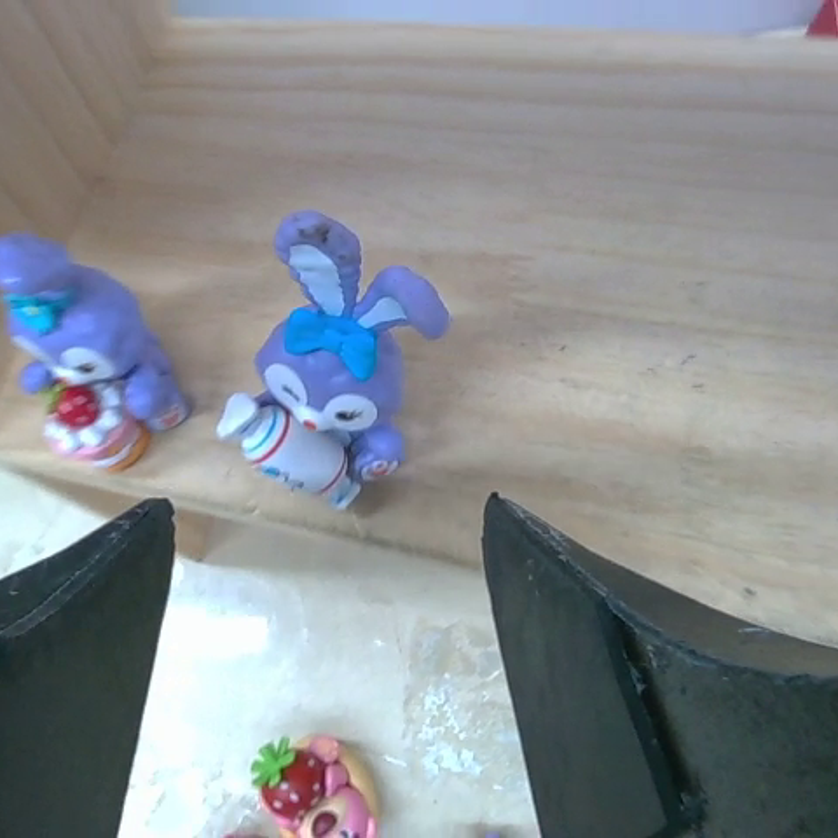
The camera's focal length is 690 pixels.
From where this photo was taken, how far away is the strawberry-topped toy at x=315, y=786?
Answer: Approx. 32.5 cm
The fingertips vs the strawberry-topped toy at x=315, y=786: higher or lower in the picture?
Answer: Higher
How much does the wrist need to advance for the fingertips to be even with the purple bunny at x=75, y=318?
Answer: Approx. 5.2 cm
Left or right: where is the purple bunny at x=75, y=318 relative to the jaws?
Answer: Left
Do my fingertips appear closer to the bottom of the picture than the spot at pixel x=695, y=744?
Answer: No
